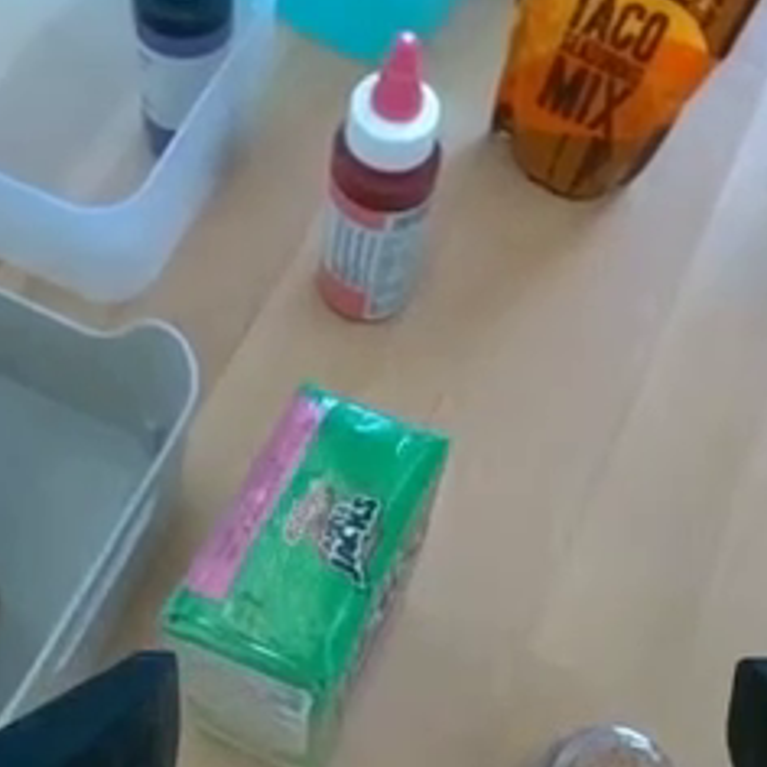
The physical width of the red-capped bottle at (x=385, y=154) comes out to 3.2 cm.
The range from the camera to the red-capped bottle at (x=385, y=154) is 31.6 cm.
